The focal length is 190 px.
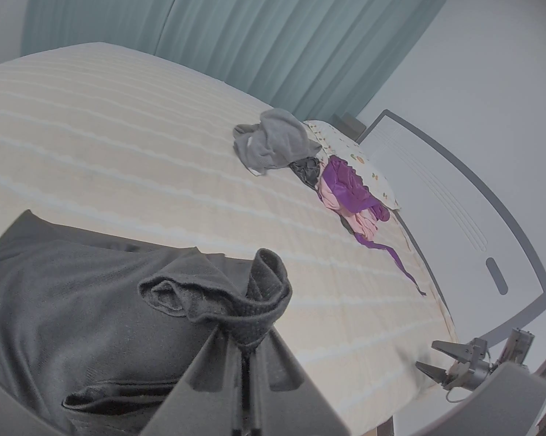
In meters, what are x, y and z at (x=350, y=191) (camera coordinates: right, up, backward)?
(0.210, 0.070, -0.497)

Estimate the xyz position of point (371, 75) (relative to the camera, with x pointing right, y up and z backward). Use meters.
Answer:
(0.860, 1.180, -1.282)

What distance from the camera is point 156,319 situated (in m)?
0.129

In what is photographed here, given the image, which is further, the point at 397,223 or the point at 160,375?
the point at 397,223

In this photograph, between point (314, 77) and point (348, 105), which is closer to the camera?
point (314, 77)

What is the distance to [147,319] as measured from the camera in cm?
12.5

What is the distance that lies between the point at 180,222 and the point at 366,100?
6.129ft

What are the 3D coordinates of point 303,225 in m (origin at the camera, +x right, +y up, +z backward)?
(0.063, -0.016, -0.392)

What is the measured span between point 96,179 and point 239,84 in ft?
4.780

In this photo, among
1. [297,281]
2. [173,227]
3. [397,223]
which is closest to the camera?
[173,227]

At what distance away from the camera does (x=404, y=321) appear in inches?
15.11

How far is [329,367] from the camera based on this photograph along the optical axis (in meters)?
0.212

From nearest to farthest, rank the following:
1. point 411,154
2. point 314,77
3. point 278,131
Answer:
point 278,131
point 411,154
point 314,77

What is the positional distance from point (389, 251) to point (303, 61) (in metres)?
1.427

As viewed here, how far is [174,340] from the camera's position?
0.413 ft

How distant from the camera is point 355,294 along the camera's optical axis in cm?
34.4

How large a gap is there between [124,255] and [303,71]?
164.7 cm

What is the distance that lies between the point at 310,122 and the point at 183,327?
1.376 m

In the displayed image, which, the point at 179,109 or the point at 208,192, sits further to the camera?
the point at 179,109

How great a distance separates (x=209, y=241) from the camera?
0.788 ft

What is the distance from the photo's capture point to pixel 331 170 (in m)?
0.535

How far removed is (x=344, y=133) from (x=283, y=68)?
696 millimetres

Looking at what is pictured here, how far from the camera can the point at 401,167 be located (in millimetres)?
1003
